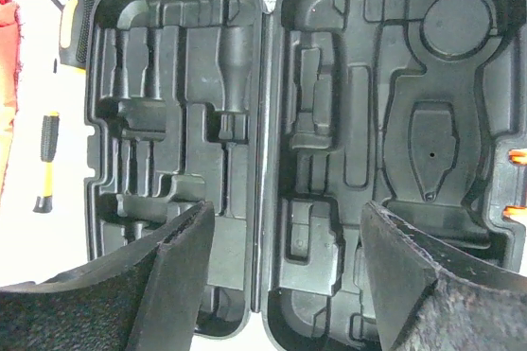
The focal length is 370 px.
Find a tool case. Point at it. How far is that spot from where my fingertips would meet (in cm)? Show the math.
Where the fingertips would meet: at (286, 210), depth ≈ 14.9 cm
Tool case: at (382, 88), depth ≈ 22.6 cm
Ahead = object depth - fingertip depth = 22.6 - 14.9 = 7.7 cm
Right of the fingertips ≈ 5.8 cm
Down from the fingertips ≈ -6.5 cm
Straight-line distance = √(ahead² + right² + down²) = √(7.7² + 5.8² + (-6.5)²) = 11.6 cm
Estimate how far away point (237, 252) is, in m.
0.266
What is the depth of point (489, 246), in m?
0.209
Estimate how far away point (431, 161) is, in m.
0.215
